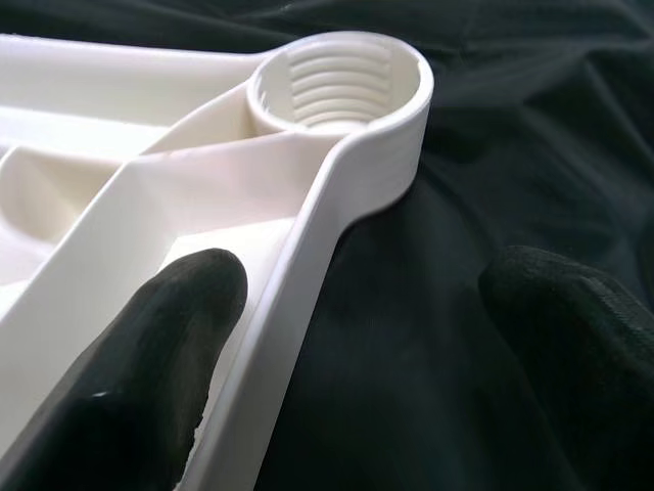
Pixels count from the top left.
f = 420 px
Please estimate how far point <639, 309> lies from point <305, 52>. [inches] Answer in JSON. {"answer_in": 4.9}
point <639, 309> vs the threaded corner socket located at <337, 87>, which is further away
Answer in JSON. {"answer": "threaded corner socket located at <337, 87>"}
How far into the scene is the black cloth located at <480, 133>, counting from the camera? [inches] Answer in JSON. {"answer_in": 5.8}
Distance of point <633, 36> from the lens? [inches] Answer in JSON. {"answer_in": 7.0}
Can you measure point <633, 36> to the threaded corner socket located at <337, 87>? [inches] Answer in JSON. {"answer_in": 5.3}
